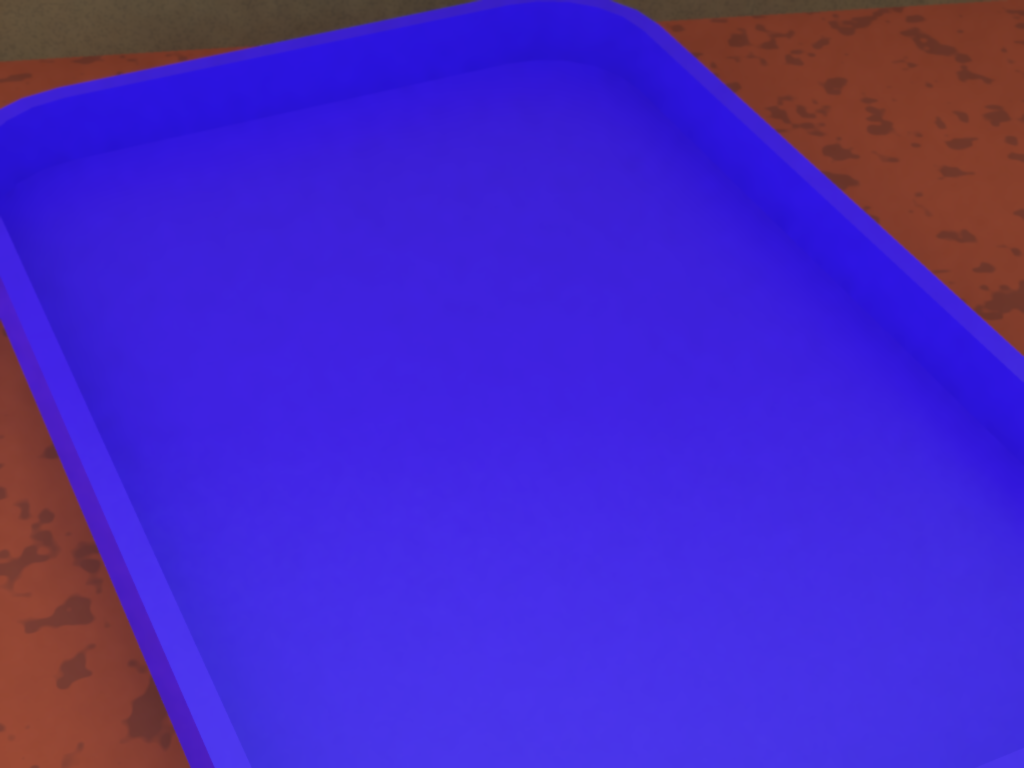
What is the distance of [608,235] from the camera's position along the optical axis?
345 mm

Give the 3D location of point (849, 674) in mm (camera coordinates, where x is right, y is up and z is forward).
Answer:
(49, -42, 261)

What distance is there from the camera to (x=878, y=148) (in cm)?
37.7

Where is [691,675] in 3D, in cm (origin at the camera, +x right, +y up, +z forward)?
(2.6, -4.2, 26.0)

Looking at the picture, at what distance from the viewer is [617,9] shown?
38.6 cm

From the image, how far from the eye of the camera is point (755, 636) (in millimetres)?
266

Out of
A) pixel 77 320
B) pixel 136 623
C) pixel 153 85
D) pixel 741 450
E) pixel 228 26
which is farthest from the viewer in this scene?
pixel 228 26

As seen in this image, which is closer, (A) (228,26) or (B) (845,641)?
(B) (845,641)

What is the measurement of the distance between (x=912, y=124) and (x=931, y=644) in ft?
0.503

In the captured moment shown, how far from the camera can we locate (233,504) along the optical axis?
0.938ft

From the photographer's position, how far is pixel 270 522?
0.283 m

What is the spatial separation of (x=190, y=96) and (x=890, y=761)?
0.651 feet

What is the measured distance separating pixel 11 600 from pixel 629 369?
110mm

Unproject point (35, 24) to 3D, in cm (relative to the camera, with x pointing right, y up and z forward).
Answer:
(-10.4, 7.8, 39.3)

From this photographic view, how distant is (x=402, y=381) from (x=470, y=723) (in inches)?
3.00

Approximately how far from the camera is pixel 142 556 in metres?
0.257

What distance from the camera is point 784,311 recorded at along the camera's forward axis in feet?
1.075

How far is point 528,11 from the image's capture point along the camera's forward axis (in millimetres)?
389

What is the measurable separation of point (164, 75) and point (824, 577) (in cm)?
17.1

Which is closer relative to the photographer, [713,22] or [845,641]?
[845,641]

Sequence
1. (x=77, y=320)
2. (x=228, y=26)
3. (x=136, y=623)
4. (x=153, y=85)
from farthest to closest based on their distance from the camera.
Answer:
(x=228, y=26), (x=153, y=85), (x=77, y=320), (x=136, y=623)

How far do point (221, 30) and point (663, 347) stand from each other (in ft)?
0.468

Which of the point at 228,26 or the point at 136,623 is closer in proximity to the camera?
the point at 136,623
